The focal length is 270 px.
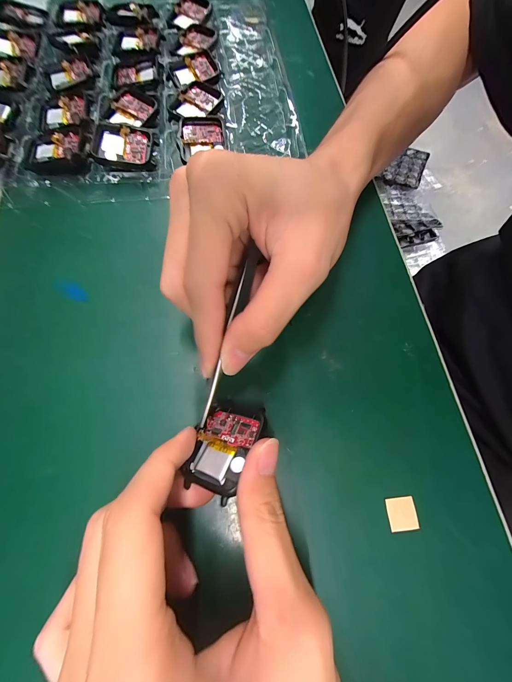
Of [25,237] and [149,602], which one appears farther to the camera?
[25,237]

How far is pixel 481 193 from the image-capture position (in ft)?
3.946

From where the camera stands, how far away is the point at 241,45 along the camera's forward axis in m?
0.280

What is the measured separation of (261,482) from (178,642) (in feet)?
0.174

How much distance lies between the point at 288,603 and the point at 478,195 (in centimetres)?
165.6

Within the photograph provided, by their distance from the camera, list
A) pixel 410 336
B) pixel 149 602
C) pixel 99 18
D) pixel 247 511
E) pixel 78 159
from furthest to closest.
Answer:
pixel 99 18 → pixel 78 159 → pixel 410 336 → pixel 247 511 → pixel 149 602

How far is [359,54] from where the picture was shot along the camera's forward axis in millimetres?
632

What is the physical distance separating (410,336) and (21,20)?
45.8 centimetres

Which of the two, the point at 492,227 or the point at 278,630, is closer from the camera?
the point at 278,630

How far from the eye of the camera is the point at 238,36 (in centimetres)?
28.4

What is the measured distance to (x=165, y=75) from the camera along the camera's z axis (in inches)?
9.71

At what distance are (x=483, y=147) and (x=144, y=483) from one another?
1.784m

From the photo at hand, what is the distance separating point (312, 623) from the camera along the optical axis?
89 millimetres

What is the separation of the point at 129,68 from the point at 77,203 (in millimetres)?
152

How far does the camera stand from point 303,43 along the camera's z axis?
11.33 inches

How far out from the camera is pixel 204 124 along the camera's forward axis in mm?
218

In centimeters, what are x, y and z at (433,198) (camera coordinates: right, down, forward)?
(78.5, -62.8, 117.9)

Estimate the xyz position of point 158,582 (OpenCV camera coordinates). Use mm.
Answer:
(-31, 77, 85)

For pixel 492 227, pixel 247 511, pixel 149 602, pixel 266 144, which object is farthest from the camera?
pixel 492 227

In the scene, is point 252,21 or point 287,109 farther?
point 252,21

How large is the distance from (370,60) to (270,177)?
901mm

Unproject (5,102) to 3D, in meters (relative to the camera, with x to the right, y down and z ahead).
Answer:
(-0.209, -0.199, 0.223)

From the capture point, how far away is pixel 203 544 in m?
0.149
